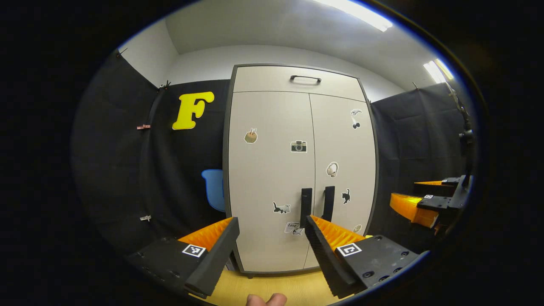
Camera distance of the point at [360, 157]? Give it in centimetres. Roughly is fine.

40

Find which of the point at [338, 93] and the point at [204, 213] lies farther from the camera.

point at [204, 213]

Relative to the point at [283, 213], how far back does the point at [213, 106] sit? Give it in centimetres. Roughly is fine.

41

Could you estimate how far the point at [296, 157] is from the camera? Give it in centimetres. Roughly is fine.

39

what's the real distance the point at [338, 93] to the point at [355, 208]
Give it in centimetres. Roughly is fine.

48

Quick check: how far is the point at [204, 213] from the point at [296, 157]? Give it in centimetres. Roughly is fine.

73

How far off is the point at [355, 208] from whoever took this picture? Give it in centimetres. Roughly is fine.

38

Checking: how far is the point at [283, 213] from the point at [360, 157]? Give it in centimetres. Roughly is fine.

34

